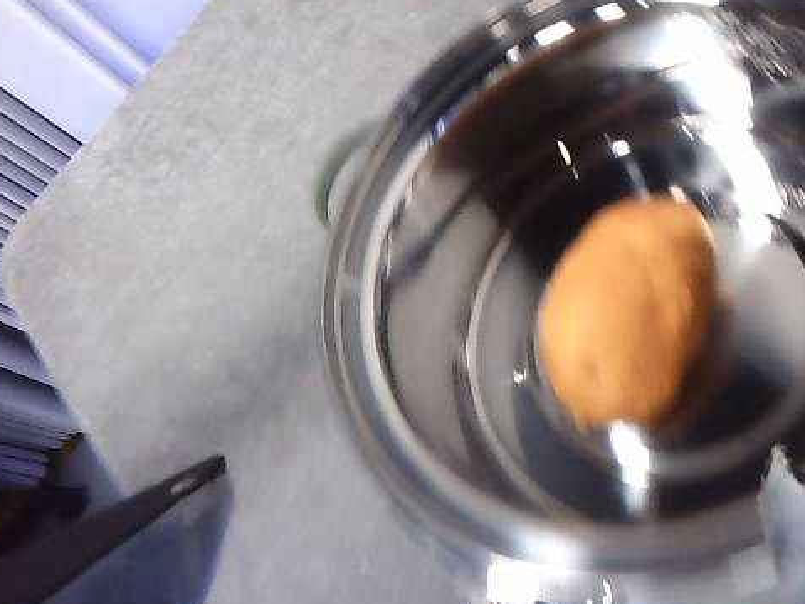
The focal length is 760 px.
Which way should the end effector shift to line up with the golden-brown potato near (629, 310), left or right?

Right.

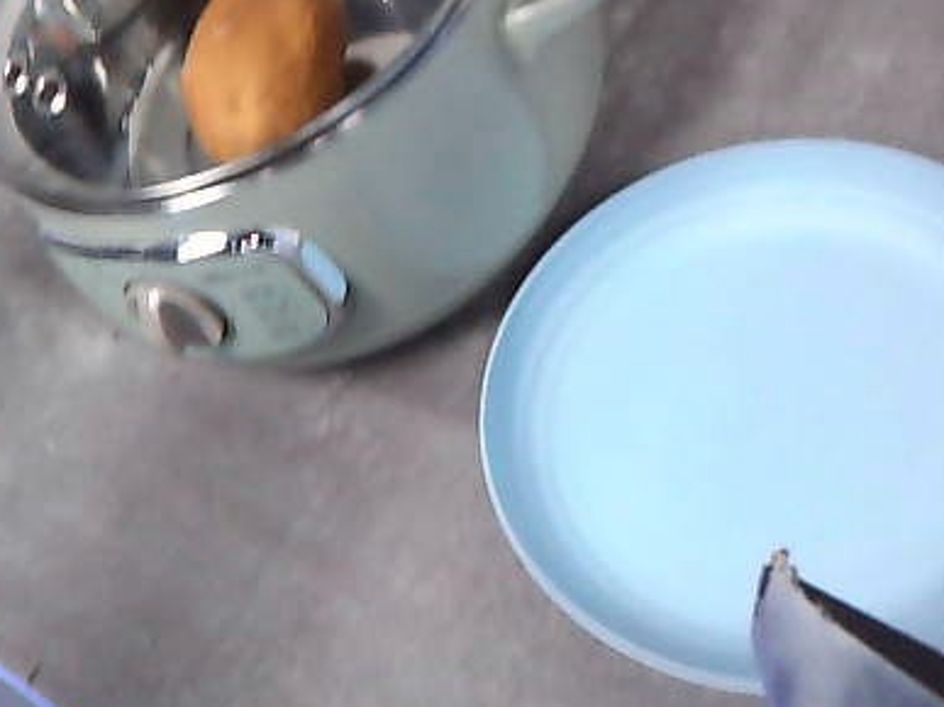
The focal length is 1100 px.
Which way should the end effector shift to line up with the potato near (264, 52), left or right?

Left.

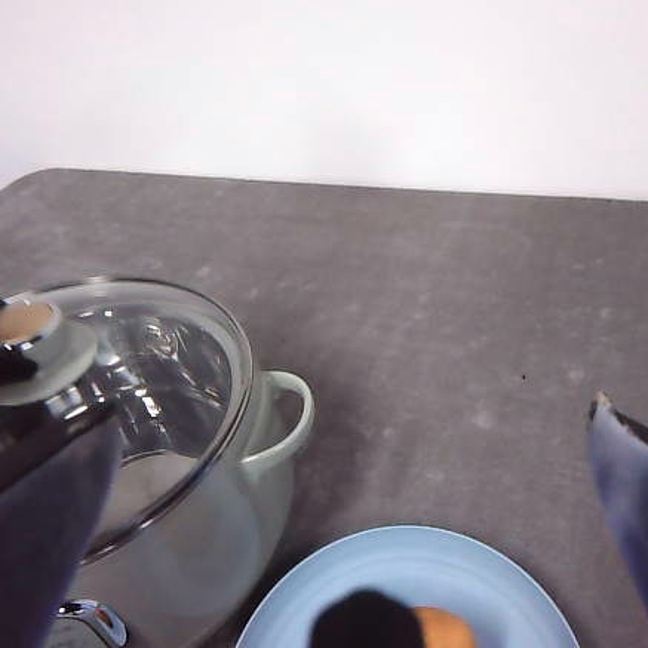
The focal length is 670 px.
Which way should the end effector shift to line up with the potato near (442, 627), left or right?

Right.

